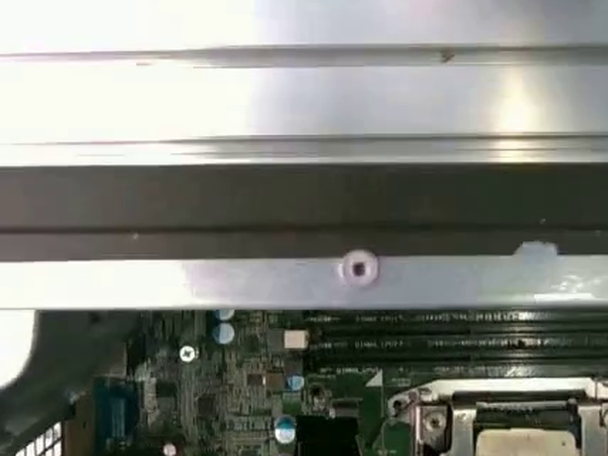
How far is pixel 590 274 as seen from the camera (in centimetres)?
7.4

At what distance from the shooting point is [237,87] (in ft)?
0.823

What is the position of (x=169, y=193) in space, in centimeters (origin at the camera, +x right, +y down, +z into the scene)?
(-1.7, -0.4, 7.2)

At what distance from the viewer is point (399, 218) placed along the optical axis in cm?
7.2

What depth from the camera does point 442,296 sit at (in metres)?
0.073

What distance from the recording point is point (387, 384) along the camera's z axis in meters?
0.220

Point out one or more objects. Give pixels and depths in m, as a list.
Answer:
- cpu cover [509,394]: 0.220 m

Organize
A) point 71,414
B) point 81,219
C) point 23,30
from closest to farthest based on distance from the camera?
point 81,219 → point 71,414 → point 23,30

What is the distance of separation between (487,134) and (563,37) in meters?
0.054

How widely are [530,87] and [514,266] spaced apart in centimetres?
20.7

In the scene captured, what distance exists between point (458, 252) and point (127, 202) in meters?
0.043

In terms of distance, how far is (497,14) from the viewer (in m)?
0.252

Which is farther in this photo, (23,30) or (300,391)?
(23,30)

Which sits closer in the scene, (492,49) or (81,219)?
(81,219)

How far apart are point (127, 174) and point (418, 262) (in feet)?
0.129

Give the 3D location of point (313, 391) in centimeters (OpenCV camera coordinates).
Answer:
(0.4, 6.3, 21.9)

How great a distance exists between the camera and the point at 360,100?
25.3cm

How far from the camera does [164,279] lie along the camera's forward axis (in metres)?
0.072
